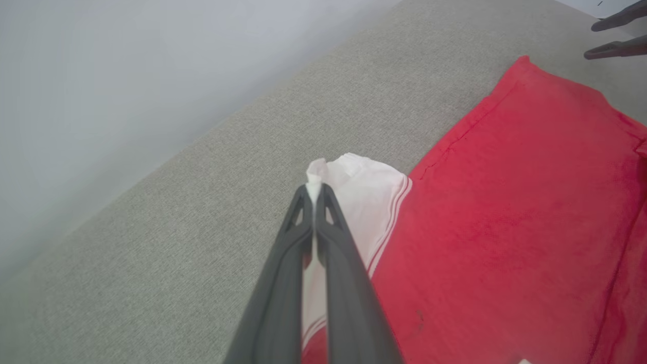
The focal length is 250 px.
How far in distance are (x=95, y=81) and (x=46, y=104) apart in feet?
0.209

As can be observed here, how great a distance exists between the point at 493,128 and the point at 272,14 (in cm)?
40.4

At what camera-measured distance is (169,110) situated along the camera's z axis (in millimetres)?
420

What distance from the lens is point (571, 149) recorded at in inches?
10.54

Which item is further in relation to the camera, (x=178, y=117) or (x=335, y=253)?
(x=178, y=117)

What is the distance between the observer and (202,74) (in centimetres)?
42.2

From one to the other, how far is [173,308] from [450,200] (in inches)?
10.72

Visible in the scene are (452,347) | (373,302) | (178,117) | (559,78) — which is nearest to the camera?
(373,302)

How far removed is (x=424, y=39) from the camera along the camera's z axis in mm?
369

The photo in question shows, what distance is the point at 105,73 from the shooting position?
1.075 ft

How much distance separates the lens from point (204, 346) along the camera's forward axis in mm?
206

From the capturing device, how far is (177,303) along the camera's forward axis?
0.222m

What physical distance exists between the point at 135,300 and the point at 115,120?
0.944 ft

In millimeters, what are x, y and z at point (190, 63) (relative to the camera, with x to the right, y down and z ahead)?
(-213, -191, 396)

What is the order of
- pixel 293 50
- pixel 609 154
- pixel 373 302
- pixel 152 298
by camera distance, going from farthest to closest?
pixel 293 50 > pixel 609 154 > pixel 152 298 > pixel 373 302

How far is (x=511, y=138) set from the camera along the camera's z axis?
275 millimetres

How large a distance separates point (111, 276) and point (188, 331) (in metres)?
0.103

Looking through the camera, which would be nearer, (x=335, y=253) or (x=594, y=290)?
(x=335, y=253)

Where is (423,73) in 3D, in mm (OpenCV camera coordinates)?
(134, -145, 332)

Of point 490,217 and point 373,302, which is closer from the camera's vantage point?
point 373,302

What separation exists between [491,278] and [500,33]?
14.41 inches

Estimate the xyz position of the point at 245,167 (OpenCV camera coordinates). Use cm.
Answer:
(-8.7, -1.7, 28.6)

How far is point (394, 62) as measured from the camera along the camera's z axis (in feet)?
1.147
